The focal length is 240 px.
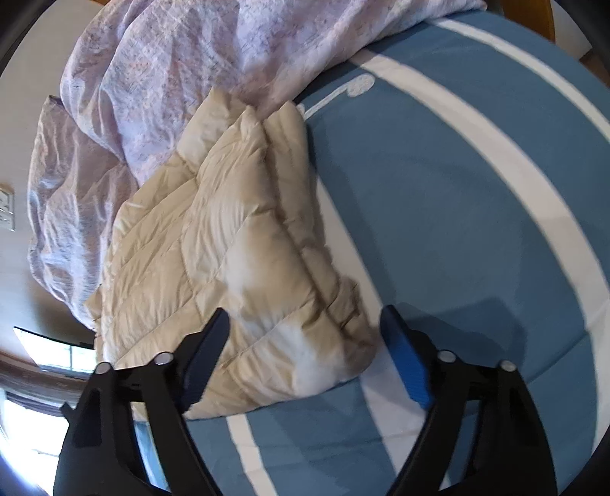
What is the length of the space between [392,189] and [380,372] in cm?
11.0

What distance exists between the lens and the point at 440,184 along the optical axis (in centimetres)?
12.0

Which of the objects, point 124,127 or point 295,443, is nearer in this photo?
point 295,443

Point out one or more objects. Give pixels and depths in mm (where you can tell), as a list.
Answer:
- cover (476, 198): 105 mm
- crumpled lilac duvet (171, 61)

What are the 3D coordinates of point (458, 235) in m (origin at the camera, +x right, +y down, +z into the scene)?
(0.084, -0.007, 0.107)

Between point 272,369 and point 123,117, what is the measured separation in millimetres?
334

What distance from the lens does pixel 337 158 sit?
170mm

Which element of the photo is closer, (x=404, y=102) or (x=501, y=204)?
(x=501, y=204)

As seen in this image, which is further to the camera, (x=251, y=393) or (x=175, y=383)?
(x=251, y=393)

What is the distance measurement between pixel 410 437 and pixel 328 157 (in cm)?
20.1

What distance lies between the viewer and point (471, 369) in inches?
2.35

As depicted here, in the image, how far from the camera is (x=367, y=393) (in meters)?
0.11

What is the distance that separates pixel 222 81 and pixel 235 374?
27.6 centimetres

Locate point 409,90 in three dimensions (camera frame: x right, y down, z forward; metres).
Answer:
(0.088, -0.132, 0.148)

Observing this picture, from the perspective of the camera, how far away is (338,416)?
11.4cm

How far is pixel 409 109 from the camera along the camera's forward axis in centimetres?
14.5

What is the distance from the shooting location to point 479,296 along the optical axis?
9.3 centimetres

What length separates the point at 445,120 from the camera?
0.411ft
